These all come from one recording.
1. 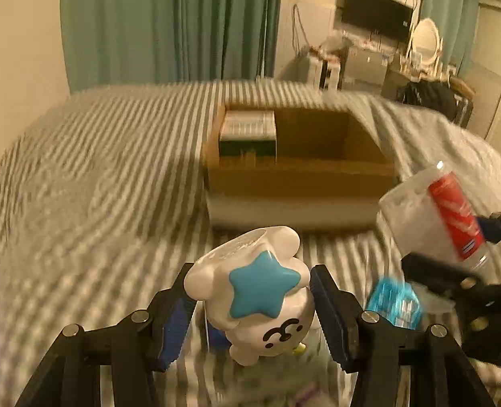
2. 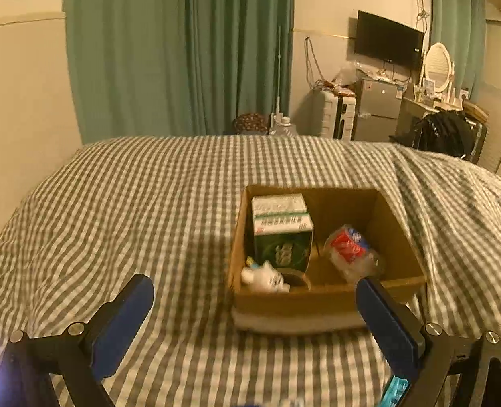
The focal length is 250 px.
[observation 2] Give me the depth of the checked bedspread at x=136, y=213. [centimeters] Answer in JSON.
{"result_cm": 44.2}

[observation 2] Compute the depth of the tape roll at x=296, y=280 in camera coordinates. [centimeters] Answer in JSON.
{"result_cm": 30.6}

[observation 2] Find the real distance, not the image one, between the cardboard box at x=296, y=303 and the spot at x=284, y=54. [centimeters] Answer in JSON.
{"result_cm": 215.4}

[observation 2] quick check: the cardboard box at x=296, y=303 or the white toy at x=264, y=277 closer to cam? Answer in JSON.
{"result": "cardboard box"}

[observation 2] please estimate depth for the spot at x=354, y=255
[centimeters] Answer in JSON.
{"result_cm": 30.1}

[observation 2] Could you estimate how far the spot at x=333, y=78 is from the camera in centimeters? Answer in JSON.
{"result_cm": 186.3}

